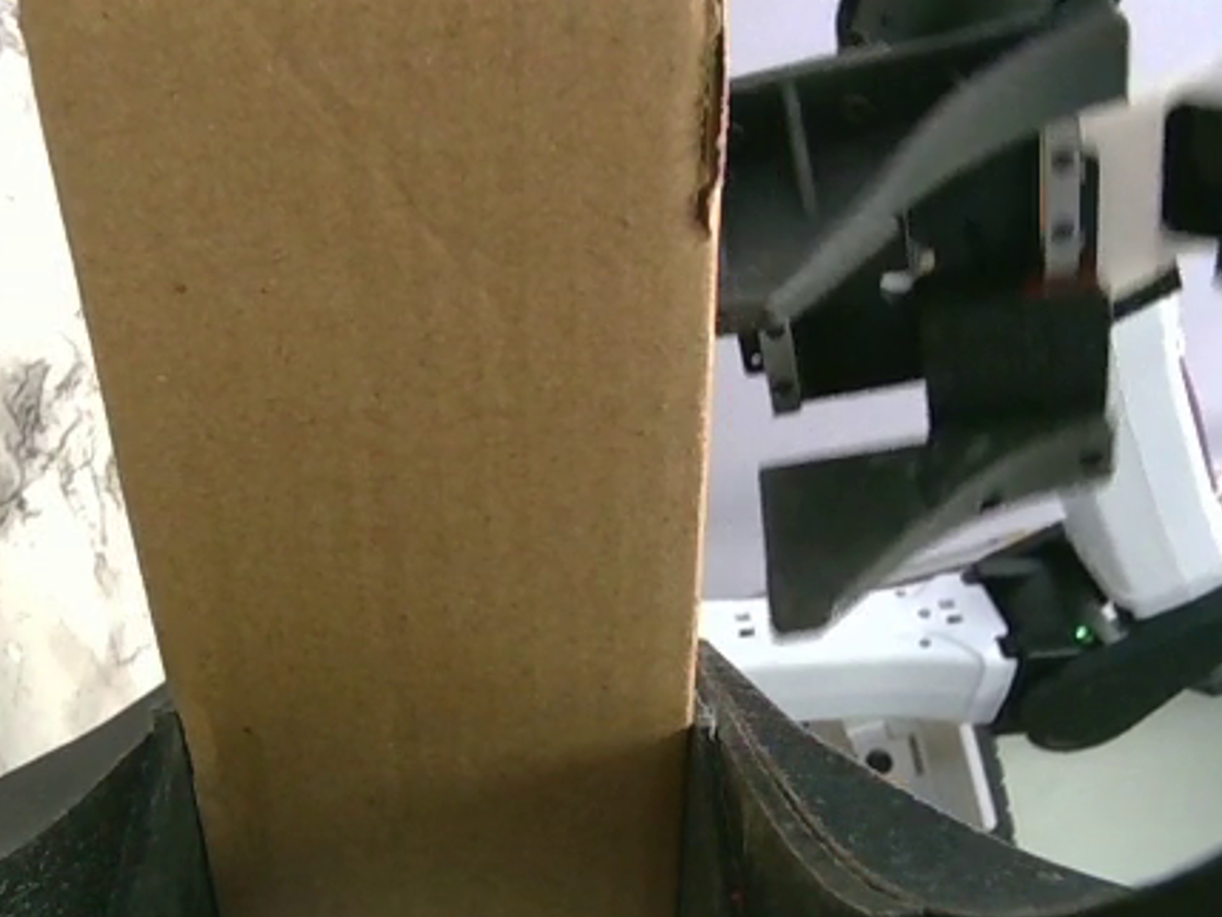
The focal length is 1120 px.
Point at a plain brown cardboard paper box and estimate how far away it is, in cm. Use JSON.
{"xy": [385, 163], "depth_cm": 8.2}
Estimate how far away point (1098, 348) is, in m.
0.303
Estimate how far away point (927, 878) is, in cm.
6.9
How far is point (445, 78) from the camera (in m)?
0.079
